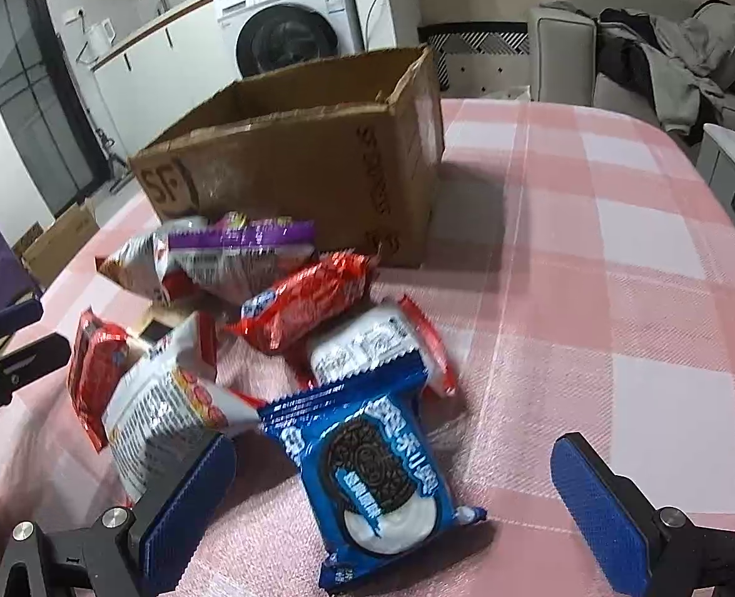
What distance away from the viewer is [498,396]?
7.63 inches

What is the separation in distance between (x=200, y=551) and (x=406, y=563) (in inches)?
4.33

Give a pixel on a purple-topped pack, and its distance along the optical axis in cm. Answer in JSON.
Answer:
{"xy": [238, 247], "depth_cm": 21.3}

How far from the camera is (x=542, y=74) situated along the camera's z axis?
4.097 feet

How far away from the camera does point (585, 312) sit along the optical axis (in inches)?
8.68

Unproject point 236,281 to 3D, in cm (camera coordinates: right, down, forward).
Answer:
(-8.0, -1.1, 22.4)

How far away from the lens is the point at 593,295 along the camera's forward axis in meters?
0.229

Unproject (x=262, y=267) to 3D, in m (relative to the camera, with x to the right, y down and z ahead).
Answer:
(-0.060, -0.018, 0.215)

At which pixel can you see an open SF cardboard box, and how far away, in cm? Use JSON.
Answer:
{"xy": [313, 159], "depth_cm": 23.1}

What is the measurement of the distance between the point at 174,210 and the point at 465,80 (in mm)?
2754

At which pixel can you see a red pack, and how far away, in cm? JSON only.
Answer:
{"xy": [308, 297], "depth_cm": 20.3}

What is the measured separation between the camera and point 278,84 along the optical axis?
376 millimetres

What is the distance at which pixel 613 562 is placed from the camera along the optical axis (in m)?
0.056

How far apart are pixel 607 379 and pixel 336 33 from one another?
211.2 centimetres

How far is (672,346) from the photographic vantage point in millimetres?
187

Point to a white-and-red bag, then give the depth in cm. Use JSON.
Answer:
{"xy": [167, 405], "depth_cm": 16.1}

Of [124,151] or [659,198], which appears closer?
[659,198]

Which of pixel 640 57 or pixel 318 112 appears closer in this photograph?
pixel 318 112

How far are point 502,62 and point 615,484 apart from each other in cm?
288.8

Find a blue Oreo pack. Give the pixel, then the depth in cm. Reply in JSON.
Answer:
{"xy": [375, 472], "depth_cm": 14.1}

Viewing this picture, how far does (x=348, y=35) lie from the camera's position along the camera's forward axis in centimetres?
168.1

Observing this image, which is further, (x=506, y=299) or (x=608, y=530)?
(x=506, y=299)
